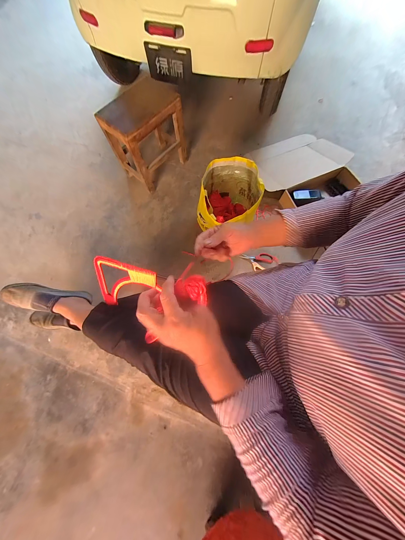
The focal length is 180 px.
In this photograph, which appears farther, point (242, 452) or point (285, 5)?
point (285, 5)

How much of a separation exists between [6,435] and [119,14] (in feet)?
5.398

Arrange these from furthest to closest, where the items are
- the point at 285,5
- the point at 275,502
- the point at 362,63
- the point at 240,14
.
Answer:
the point at 362,63
the point at 240,14
the point at 285,5
the point at 275,502

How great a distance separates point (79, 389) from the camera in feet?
2.336

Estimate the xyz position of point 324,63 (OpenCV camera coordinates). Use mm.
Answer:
(679, -1148, 986)

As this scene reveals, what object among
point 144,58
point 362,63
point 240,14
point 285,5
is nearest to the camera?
point 285,5

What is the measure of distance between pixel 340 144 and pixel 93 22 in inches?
48.47

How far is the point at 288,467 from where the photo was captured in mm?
207

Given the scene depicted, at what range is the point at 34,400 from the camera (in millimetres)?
697

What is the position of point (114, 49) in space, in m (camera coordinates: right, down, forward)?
(-0.390, -0.981, 0.790)

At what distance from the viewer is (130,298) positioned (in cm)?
59.6

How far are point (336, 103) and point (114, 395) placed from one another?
1842 mm

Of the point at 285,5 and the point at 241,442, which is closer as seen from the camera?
the point at 241,442

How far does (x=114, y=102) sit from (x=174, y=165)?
351mm

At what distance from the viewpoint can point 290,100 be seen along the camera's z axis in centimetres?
100.2

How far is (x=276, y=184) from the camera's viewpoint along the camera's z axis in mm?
939

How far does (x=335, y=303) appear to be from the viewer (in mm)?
223

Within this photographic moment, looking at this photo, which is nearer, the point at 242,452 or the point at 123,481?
the point at 242,452

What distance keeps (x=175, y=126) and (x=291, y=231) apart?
76.4 centimetres

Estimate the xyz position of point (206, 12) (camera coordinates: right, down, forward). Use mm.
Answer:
(13, -869, 598)

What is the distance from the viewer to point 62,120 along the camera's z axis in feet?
3.355

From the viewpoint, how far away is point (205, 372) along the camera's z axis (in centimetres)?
25.8

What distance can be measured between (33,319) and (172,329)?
2.241 feet
